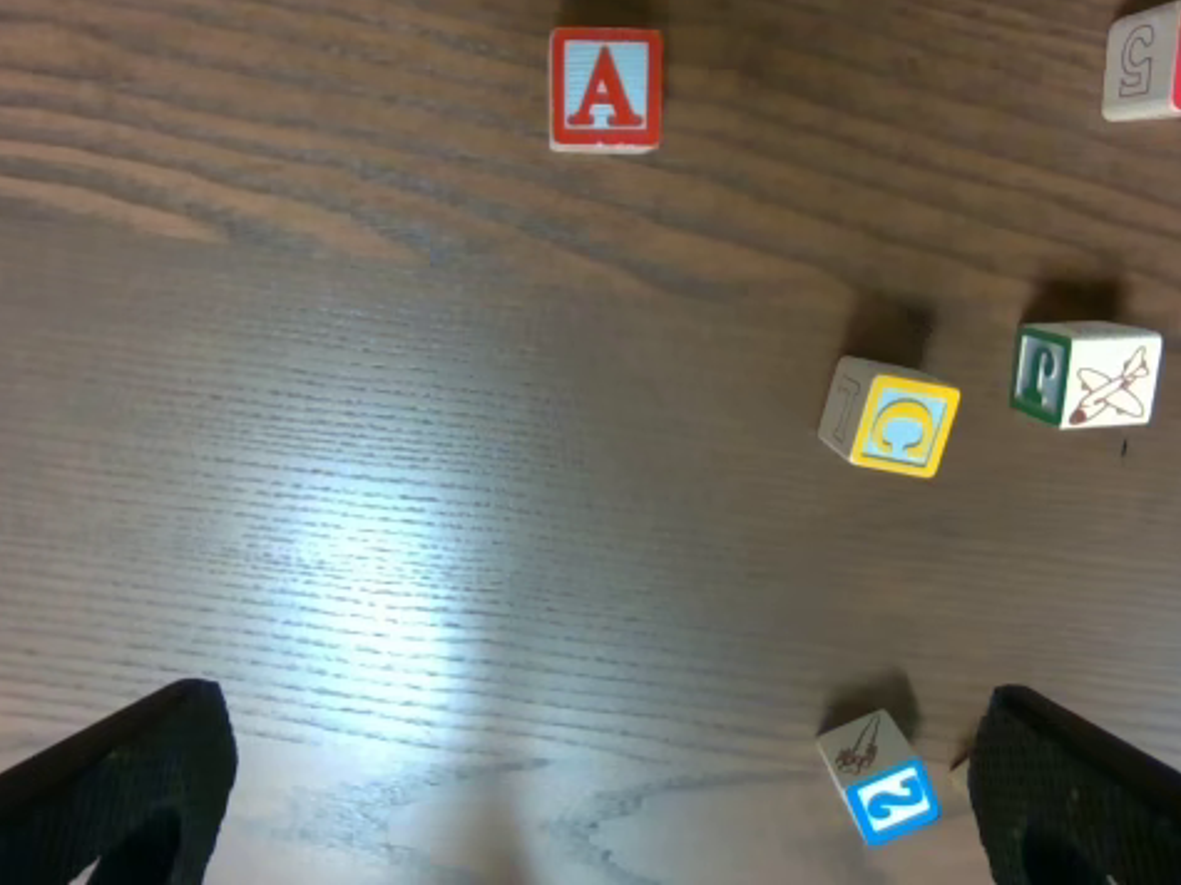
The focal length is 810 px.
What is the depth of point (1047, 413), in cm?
26.1
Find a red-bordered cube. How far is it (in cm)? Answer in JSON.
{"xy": [602, 55], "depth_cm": 21.3}
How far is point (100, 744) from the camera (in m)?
0.075
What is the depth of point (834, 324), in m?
0.271
